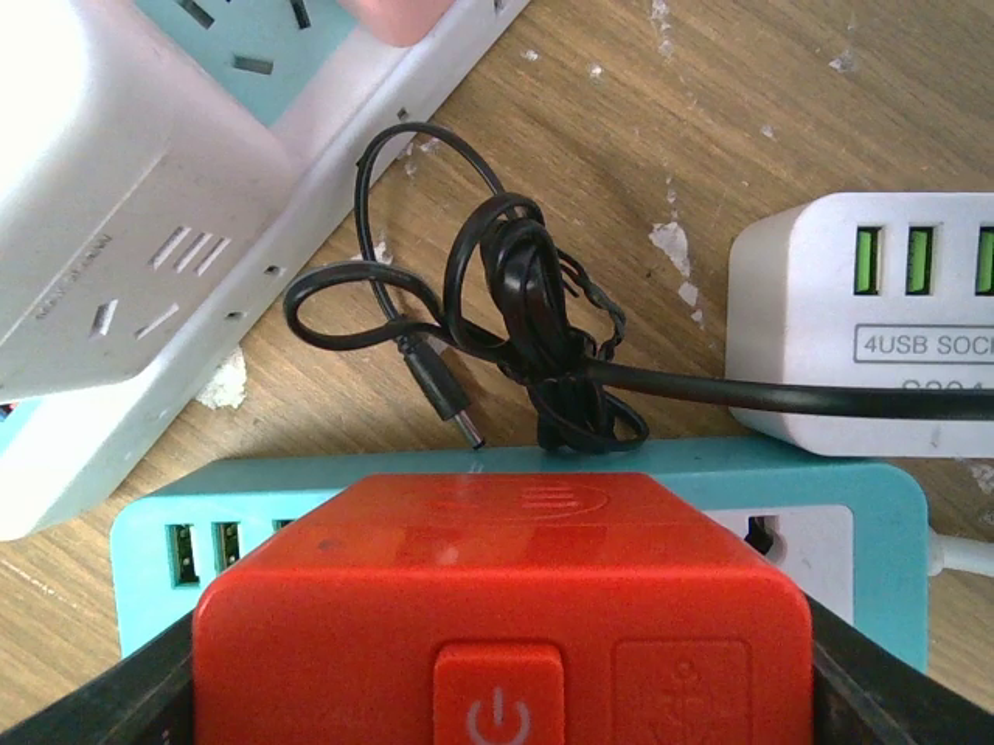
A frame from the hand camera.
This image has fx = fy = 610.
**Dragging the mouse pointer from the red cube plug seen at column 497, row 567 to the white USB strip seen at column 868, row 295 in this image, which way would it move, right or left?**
Right

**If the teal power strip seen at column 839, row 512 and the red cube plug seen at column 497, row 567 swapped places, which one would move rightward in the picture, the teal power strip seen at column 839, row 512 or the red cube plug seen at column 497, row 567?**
The red cube plug

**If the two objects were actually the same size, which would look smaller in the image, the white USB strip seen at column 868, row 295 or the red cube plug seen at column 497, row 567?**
The white USB strip

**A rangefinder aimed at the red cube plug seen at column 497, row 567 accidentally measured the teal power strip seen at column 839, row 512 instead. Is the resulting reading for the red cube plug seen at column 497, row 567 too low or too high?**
Too high

